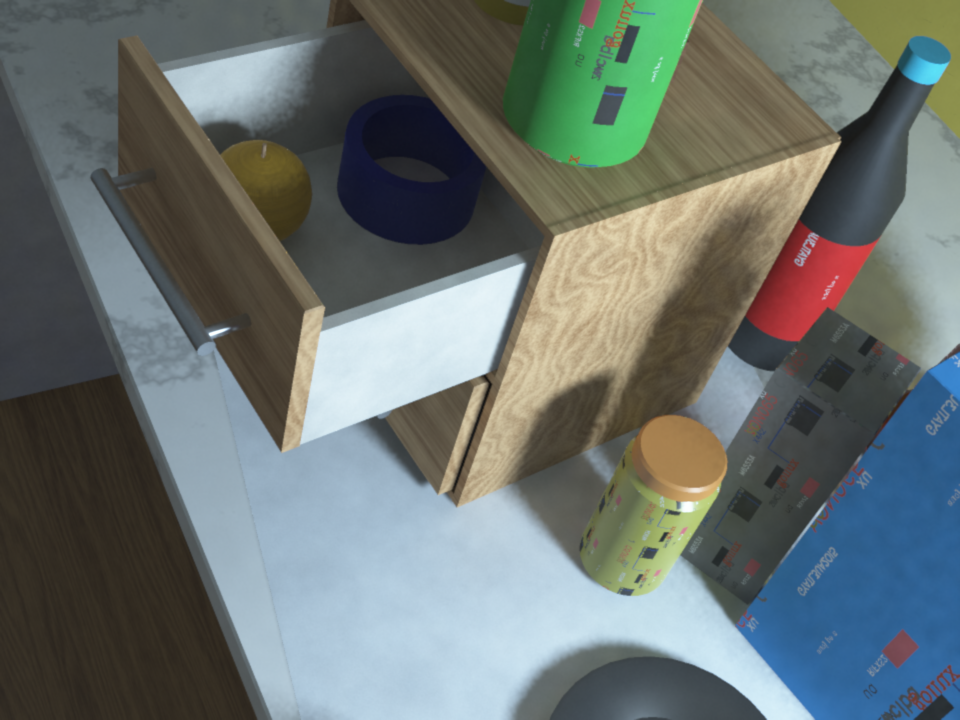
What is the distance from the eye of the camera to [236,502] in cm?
89.0

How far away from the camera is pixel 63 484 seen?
1658 millimetres

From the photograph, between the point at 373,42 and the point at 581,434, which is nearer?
the point at 373,42

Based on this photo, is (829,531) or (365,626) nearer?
(829,531)

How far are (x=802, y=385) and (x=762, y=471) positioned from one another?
0.083 m

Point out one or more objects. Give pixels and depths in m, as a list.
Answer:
- box (796, 449): 0.812 m
- bottle (841, 213): 0.942 m

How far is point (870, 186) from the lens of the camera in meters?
0.927

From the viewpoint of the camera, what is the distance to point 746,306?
0.945 metres

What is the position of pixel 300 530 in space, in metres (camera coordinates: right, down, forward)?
(-0.122, 0.116, 0.886)

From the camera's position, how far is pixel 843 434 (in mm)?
782

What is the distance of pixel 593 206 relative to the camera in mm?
740

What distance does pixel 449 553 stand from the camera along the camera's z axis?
90.0cm

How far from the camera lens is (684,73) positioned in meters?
0.840

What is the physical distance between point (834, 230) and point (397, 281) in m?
0.333

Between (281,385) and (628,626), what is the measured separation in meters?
0.324

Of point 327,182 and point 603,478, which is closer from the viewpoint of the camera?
point 327,182

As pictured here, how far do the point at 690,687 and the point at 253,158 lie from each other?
1.456ft

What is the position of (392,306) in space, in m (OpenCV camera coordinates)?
(-0.047, -0.029, 0.703)
